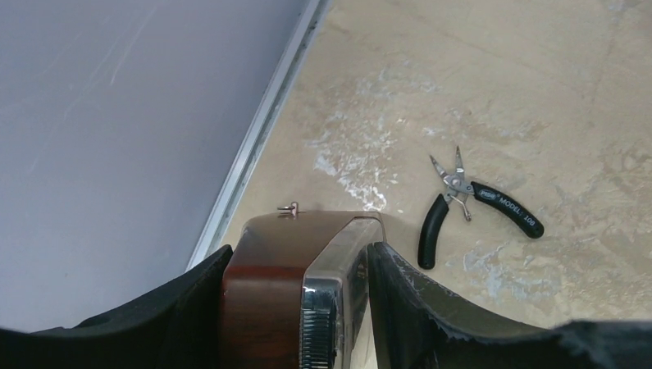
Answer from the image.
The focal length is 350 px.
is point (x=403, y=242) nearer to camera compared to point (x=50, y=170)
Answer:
No
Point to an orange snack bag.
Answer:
No orange snack bag in this image
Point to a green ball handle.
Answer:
Not in the image
